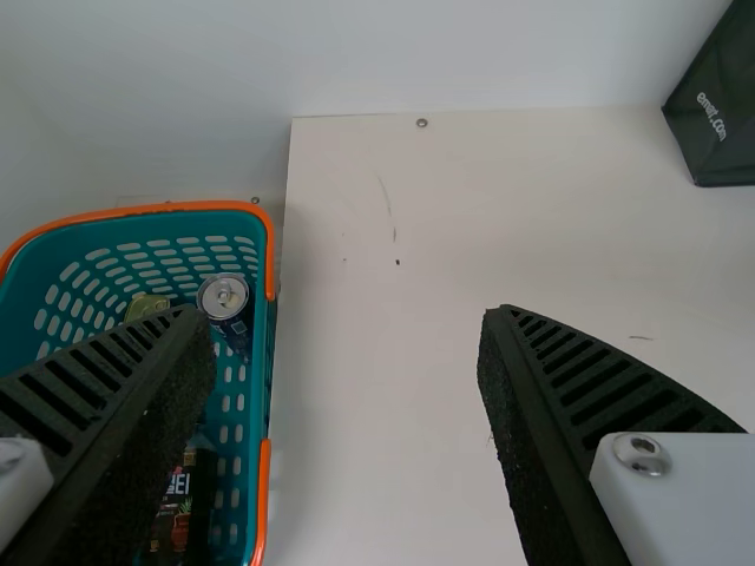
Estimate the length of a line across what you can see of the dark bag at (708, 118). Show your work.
True size ~ 16.1 cm
Endpoints: (708, 38), (708, 185)
Apparent size = 185 - 38 = 147 px
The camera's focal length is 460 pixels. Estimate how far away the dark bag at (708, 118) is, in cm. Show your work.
Distance from the camera = focal length * true size / apparent size = 460 * 16.1 / 147 = 50.4 cm
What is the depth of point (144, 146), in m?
0.639
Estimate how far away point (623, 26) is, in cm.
49.6
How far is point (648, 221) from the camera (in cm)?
51.6
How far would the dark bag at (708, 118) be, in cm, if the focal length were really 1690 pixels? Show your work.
Distance from the camera = focal length * true size / apparent size = 1690 * 16.1 / 147 = 185.1 cm
